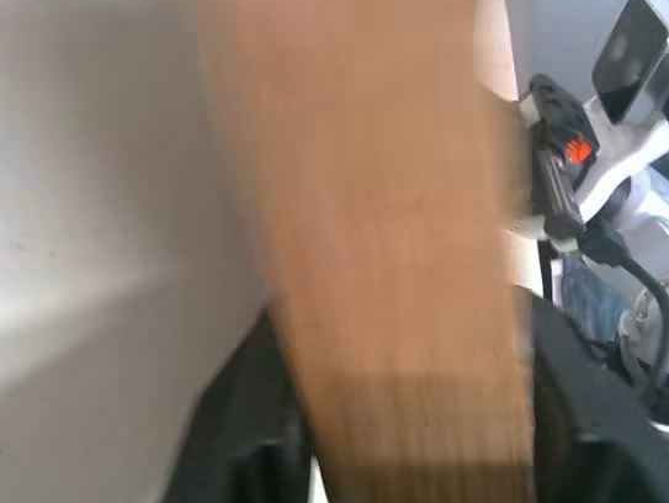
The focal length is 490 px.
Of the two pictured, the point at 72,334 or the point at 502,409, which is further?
the point at 72,334

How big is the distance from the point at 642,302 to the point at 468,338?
25.7 cm

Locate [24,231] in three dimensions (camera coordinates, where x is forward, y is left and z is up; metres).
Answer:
(0.084, 0.052, 0.003)

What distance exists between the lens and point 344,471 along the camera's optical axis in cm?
6.5

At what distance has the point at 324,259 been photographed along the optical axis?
60 millimetres

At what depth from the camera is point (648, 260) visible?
244 mm

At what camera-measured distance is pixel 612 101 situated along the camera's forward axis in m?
0.191

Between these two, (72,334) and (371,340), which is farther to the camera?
(72,334)

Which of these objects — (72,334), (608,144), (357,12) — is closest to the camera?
(357,12)

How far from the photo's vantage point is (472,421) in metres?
0.060

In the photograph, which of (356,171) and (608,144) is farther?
(608,144)

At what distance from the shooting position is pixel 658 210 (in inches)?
9.29

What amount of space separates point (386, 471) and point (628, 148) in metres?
0.191

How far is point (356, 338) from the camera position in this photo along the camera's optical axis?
6.0cm

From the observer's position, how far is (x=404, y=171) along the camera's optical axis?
0.058 metres

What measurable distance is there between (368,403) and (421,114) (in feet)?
0.119

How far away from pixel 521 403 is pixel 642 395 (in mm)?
281

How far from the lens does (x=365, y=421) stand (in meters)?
0.062

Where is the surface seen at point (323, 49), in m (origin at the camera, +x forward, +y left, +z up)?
(0.057, 0.001, 0.024)

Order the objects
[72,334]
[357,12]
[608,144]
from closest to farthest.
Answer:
1. [357,12]
2. [72,334]
3. [608,144]

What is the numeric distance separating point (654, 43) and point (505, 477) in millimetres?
171

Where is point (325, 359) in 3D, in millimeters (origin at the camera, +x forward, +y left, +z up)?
(62, 1, -14)
